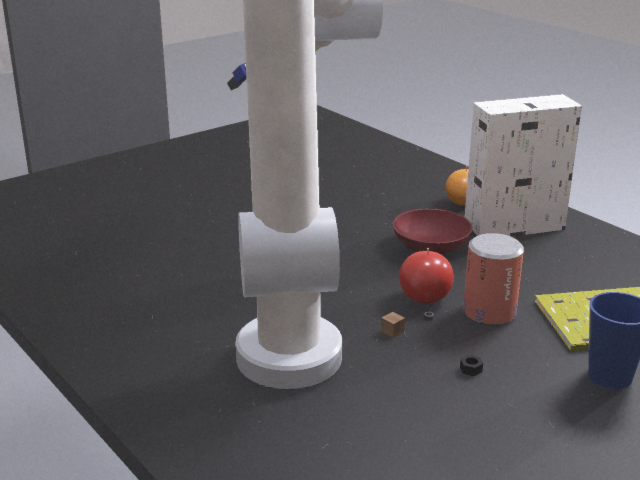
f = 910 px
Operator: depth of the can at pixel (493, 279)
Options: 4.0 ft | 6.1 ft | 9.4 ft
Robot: 4.0 ft
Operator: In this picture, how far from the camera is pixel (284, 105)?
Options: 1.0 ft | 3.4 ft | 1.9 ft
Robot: 3.4 ft
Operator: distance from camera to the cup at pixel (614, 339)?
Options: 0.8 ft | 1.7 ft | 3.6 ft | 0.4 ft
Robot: 3.6 ft
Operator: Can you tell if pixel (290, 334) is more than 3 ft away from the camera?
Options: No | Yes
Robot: Yes
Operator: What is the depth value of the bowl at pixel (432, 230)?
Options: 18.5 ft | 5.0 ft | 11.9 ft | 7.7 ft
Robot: 5.0 ft
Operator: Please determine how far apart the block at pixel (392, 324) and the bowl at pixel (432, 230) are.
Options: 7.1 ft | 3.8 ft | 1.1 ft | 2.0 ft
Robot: 1.1 ft
